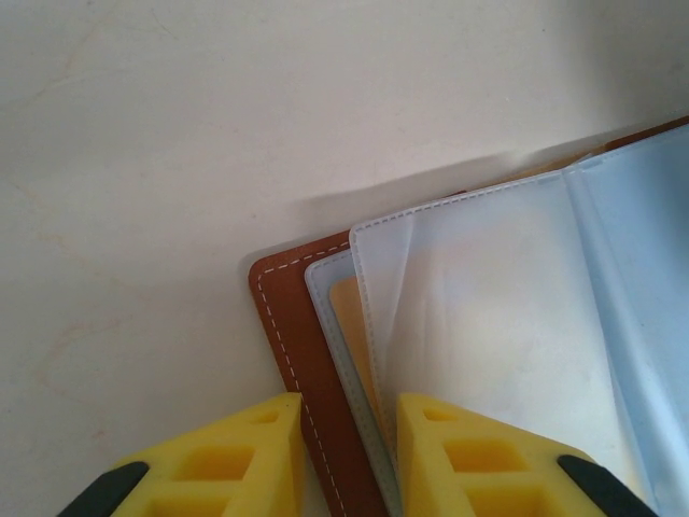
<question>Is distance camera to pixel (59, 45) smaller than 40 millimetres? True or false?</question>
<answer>false</answer>
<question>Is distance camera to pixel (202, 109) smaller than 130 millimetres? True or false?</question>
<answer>true</answer>
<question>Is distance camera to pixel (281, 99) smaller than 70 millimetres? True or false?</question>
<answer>false</answer>
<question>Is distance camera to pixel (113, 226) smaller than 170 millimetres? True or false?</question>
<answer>true</answer>
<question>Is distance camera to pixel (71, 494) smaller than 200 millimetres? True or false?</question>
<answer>true</answer>
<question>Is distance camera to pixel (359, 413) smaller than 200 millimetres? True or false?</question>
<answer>true</answer>
